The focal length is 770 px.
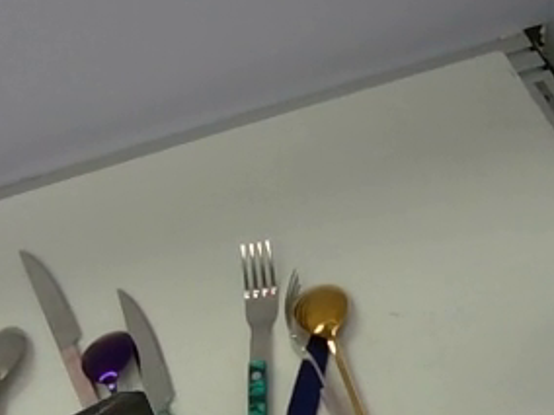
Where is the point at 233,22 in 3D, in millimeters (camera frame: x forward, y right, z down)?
(662, -34, -150)

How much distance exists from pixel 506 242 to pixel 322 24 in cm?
25.4

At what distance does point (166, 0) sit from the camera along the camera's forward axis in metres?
0.638

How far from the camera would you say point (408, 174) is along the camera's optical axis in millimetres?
620

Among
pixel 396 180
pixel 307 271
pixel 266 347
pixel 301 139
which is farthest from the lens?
pixel 301 139

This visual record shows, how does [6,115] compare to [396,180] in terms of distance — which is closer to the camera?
[396,180]

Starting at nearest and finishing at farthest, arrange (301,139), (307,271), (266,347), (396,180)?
(266,347) < (307,271) < (396,180) < (301,139)

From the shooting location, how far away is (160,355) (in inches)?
21.74

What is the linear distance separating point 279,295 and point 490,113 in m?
0.242

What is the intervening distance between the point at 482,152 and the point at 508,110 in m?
0.055

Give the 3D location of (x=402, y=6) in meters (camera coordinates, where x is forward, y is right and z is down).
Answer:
(0.681, 0.110, -0.173)

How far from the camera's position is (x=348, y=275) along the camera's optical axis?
565 mm

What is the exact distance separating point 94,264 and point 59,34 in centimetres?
18.0

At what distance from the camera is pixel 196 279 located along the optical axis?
595mm

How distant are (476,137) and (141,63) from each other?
0.932 feet

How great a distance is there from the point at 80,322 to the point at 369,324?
219 mm

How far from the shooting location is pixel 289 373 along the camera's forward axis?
522 millimetres

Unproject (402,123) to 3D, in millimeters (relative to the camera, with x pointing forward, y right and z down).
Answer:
(660, 108, -71)

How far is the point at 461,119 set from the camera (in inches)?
25.54

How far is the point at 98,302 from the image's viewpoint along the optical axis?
0.601m

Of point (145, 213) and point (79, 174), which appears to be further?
point (79, 174)

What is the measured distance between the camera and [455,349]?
0.504 meters

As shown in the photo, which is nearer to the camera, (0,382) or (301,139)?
(0,382)
